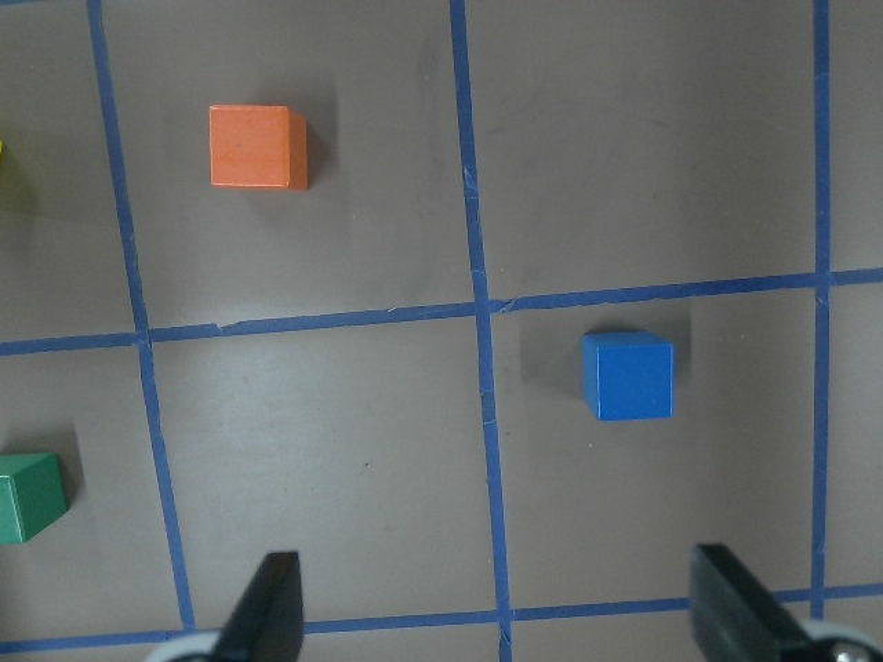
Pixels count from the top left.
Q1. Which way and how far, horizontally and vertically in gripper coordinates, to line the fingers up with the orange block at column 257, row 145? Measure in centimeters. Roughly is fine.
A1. 13 centimeters left, 14 centimeters up.

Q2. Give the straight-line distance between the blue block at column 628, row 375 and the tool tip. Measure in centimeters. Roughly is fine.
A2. ~27 centimeters.

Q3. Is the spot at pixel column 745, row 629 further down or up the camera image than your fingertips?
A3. Down.

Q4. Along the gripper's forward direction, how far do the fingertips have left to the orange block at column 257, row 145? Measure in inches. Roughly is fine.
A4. ~10 inches.

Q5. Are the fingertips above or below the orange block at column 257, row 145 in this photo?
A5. Below.

